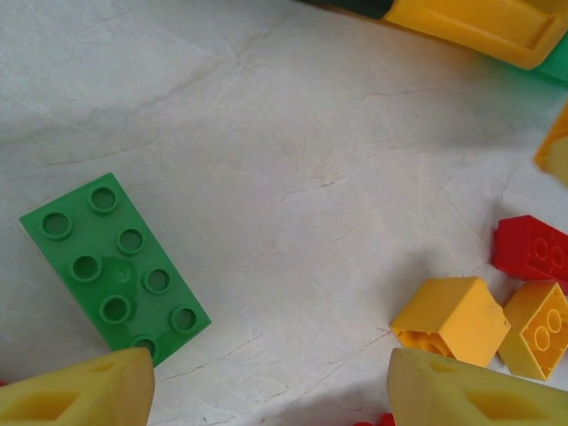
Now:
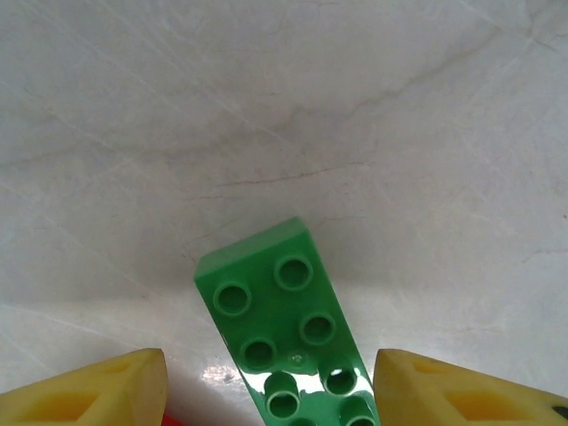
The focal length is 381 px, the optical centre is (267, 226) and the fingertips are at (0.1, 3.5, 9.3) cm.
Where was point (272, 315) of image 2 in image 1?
[93, 239]
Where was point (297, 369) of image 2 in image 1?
[122, 281]
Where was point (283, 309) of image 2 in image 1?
[103, 235]
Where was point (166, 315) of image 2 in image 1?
out of view
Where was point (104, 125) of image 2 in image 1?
out of view
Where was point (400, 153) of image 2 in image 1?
[176, 135]
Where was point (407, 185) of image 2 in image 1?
[187, 156]
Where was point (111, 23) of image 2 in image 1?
out of view
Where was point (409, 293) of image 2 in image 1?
[209, 233]
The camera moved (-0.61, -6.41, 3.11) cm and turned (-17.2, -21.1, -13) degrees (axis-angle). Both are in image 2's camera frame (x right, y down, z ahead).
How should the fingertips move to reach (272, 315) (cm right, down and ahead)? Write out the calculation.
Match in image 1: (93, 239)
Lens distortion: small
Without the rotation = (93, 239) rotated by (17.2, 21.1, 13) degrees = (254, 103)
Disparity in y = 103 - 315 = -212 px
Pixels from centre = 103 - 226 = -123 px
Depth = (focal length · move down - pixels from centre · move ahead) / disparity = (381 · (-6.41) - (-123) · 3.11) / (-212) = (-2442.21 - (-382.53)) / (-212) = -2059.68 / (-212) = 9.7 cm
Right of the camera = (x - centre x) · depth / focal length = (272 - 267) · 9.7 / 381 = 0.1 cm
Down from the camera = (y - centre y) · depth / focal length = (315 - 226) · 9.7 / 381 = 2.3 cm
From the fingertips = (right, down, depth) - fingertips = (0.1, 2.3, 9.7) - (0.1, 3.5, 9.3) = (0.0, -1.2, 0.4) cm
Between the fingers? maybe
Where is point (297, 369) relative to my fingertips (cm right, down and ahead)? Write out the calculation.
Match in image 1: (122, 281)
Lens distortion: small
Without the rotation = (122, 281) rotated by (17.2, 21.1, 13) degrees = (273, 149)
Disparity in y = 149 - 369 = -220 px
Pixels from centre = 149 - 226 = -77 px
Depth = (focal length · move down - pixels from centre · move ahead) / disparity = (381 · (-6.41) - (-77) · 3.11) / (-220) = (-2442.21 - (-239.47)) / (-220) = -2202.74 / (-220) = 10.0 cm
Right of the camera = (x - centre x) · depth / focal length = (297 - 267) · 10.0 / 381 = 0.8 cm
Down from the camera = (y - centre y) · depth / focal length = (369 - 226) · 10.0 / 381 = 3.8 cm
From the fingertips = (right, down, depth) - fingertips = (0.8, 3.8, 10.0) - (0.1, 3.5, 9.3) = (0.7, 0.3, 0.7) cm
Between the fingers? maybe
